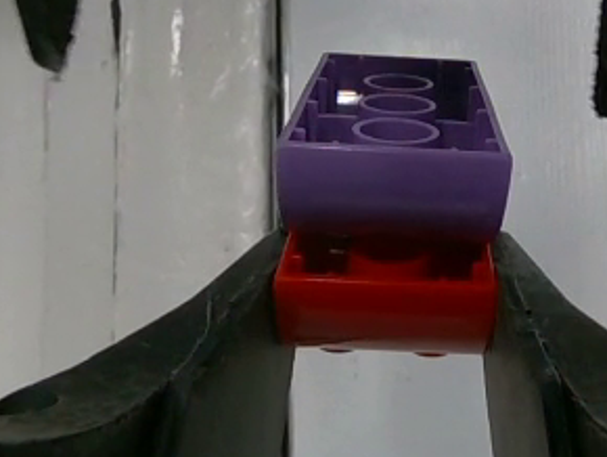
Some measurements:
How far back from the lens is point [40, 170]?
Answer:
~20.0 inches
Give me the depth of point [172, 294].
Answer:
~17.8 inches
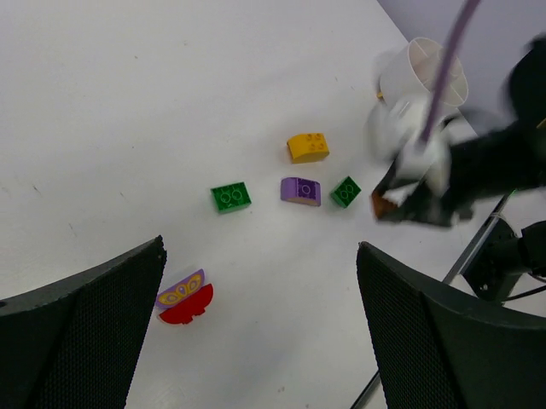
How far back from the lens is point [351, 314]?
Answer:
~18.5 inches
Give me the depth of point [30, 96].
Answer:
~15.1 inches
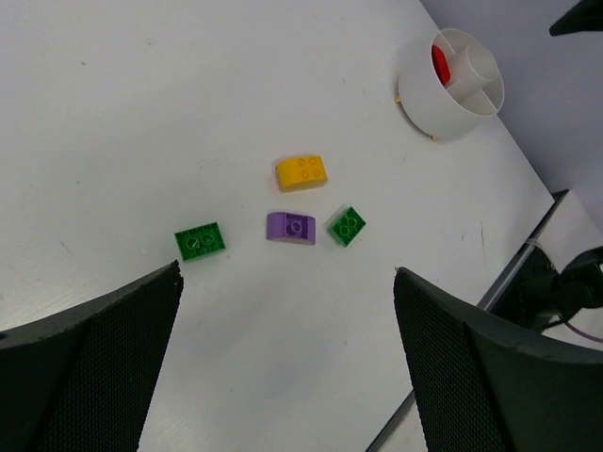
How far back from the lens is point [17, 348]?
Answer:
~2.6 inches
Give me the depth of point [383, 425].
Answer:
~17.7 inches
